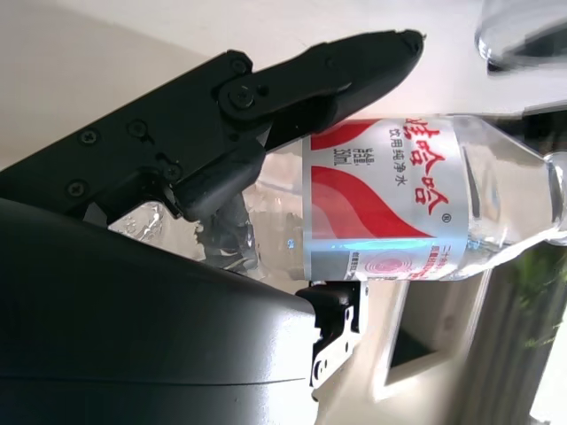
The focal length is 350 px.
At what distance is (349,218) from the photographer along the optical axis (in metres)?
0.101

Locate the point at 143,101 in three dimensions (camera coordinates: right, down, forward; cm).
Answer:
(-3.2, -2.4, 7.5)

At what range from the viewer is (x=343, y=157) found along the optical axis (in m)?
0.104

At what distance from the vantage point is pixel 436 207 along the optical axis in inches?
3.93

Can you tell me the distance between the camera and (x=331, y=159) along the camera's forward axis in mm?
103

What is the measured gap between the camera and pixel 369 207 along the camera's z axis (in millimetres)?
101

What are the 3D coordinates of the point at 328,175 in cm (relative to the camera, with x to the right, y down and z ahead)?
(1.1, -1.1, 10.2)

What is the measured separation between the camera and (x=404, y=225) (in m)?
0.100

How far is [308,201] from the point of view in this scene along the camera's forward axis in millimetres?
101

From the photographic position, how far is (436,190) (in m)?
0.100

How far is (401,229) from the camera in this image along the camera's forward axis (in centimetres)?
10.0
